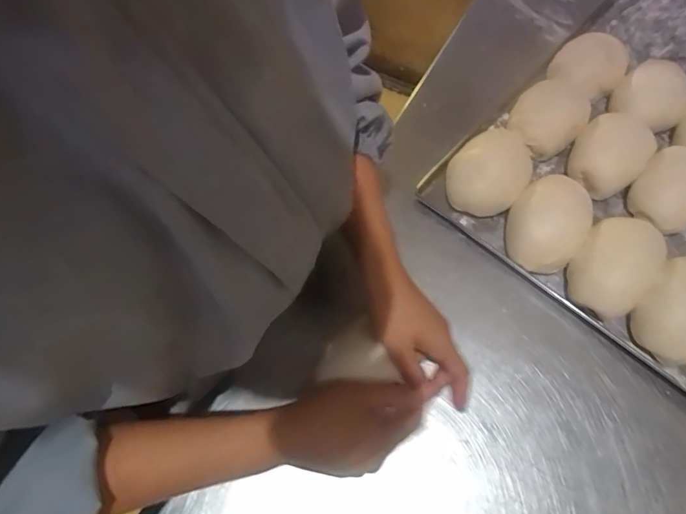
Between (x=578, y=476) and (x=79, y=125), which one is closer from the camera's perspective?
(x=79, y=125)

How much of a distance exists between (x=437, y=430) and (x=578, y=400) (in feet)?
0.495

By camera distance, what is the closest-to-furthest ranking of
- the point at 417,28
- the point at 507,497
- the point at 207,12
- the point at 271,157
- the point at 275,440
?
the point at 207,12 → the point at 271,157 → the point at 275,440 → the point at 507,497 → the point at 417,28

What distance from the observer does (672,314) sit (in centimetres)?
42.8

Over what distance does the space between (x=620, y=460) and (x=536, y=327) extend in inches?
5.89

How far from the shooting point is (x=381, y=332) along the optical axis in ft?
1.291

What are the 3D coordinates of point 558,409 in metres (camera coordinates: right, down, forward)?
(0.224, 0.158, 0.434)

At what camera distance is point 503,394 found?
17.47 inches

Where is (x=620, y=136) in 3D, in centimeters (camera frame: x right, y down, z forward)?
(34.3, -14.9, 50.5)

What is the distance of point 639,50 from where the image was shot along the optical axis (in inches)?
25.25

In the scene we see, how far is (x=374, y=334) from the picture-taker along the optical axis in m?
0.400

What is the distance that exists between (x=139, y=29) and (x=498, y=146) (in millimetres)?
438

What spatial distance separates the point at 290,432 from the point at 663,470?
0.367m

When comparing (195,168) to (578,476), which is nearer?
(195,168)

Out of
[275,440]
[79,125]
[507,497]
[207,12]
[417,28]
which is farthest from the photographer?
[417,28]

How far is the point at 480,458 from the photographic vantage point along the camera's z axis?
42.2cm

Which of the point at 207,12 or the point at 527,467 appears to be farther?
the point at 527,467

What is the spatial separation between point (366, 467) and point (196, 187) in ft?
0.919

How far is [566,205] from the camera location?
0.478 m

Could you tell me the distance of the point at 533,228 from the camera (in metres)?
0.479

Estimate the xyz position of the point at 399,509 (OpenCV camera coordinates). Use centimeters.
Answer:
(5.5, 23.7, 41.4)

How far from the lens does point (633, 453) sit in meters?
0.410

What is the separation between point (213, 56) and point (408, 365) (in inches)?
11.29
